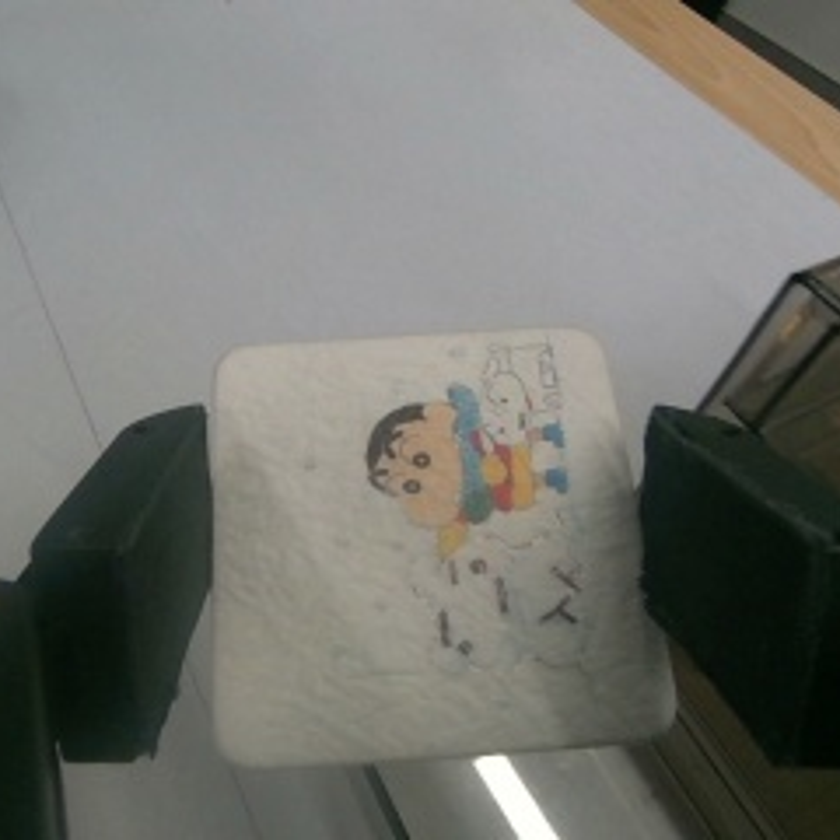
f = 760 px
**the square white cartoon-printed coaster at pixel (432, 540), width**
Best guess: 4.9 centimeters.

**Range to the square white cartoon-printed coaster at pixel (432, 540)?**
Its depth is about 8.8 centimeters.

